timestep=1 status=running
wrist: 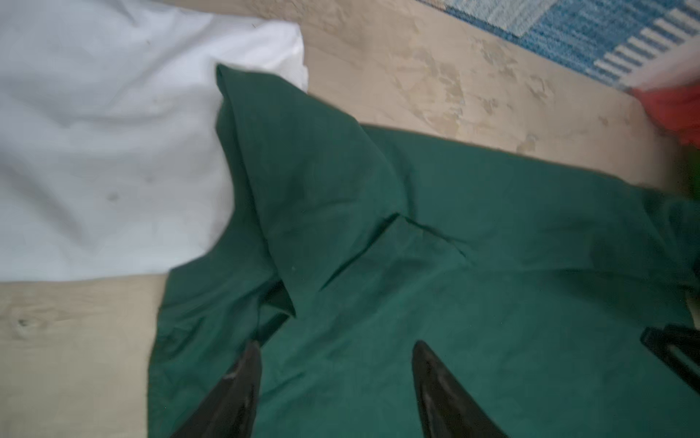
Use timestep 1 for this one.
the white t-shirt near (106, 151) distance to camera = 182 millimetres
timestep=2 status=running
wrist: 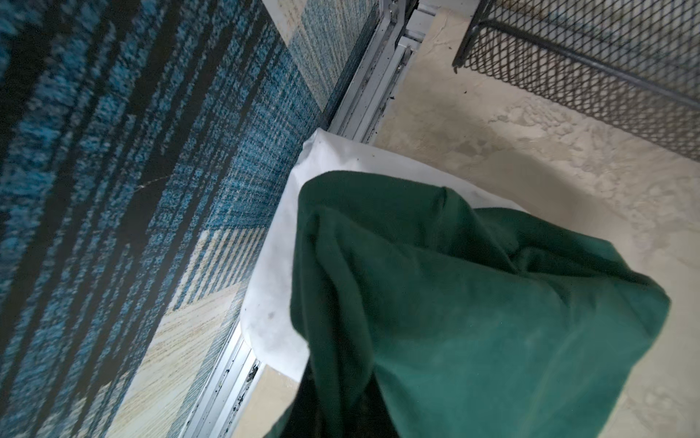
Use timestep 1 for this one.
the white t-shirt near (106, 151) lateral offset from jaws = Left by 169 millimetres
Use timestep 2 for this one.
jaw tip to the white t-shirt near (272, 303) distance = 152 millimetres
